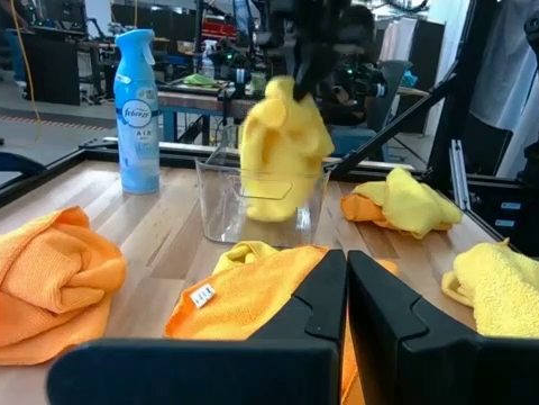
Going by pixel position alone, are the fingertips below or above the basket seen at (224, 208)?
below
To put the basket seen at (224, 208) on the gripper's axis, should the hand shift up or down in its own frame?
down
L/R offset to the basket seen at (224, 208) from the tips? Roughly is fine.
left: 13 cm
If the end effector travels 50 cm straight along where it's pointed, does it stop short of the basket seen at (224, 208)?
no
